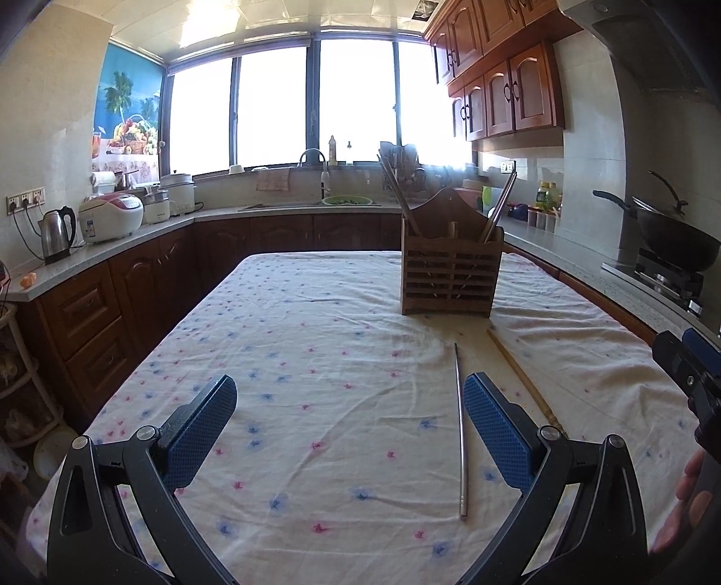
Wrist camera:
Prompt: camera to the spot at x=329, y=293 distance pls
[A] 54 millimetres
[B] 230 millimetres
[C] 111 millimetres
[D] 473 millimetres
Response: D

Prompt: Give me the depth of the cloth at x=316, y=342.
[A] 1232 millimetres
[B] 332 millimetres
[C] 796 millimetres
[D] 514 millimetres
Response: B

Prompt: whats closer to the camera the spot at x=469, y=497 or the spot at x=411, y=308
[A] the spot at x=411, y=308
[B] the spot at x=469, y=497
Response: B

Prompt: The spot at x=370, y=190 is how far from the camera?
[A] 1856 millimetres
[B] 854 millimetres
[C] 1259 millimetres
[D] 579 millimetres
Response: A

